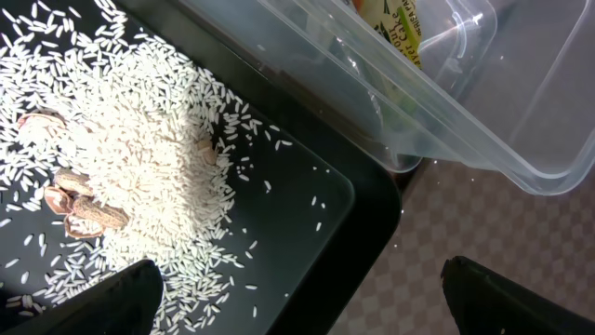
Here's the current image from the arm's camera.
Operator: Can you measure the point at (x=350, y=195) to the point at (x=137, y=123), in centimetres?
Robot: roughly 13.8 centimetres
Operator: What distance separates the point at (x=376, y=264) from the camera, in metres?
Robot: roughly 0.214 metres
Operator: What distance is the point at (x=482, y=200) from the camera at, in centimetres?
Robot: roughly 23.3 centimetres
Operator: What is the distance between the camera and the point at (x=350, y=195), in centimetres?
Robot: roughly 20.5 centimetres
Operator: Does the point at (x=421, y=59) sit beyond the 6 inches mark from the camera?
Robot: yes
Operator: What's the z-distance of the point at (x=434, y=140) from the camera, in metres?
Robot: roughly 0.137 metres
